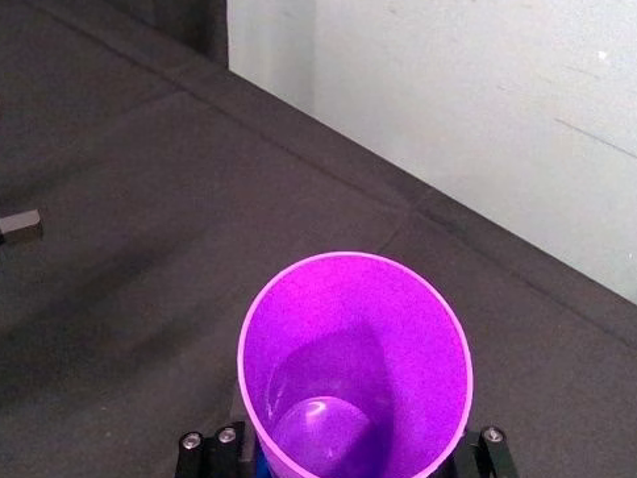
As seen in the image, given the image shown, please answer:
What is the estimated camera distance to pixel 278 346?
17.4cm

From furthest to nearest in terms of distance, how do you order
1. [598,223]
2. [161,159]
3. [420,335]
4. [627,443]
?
[598,223] > [161,159] > [627,443] > [420,335]

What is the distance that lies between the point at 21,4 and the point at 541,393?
2.218ft

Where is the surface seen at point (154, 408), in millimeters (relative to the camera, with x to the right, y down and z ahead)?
(-96, 100, 303)

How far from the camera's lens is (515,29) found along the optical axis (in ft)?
1.937

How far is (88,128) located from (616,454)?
47.2 centimetres

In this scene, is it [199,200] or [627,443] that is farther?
[199,200]

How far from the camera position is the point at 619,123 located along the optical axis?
57.1cm

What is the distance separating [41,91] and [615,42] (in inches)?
22.74

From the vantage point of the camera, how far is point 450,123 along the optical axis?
28.29 inches

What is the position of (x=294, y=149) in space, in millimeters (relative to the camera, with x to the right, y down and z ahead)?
(-22, -81, 467)

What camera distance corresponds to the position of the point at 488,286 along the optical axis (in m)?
0.385

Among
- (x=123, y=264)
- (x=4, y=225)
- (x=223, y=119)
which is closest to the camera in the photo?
(x=4, y=225)

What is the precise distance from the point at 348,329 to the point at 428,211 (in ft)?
0.884

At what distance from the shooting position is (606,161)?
0.605m

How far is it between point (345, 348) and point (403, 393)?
2.4 cm

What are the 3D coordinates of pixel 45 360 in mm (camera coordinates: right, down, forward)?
(-169, 75, 315)

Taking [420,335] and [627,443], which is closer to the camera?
[420,335]

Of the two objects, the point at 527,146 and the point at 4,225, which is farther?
the point at 527,146

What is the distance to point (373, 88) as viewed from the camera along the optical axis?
77.5 centimetres

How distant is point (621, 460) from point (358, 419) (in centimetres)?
21.1

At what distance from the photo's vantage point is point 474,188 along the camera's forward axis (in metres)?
0.752

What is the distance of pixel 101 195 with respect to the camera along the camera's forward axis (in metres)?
0.409
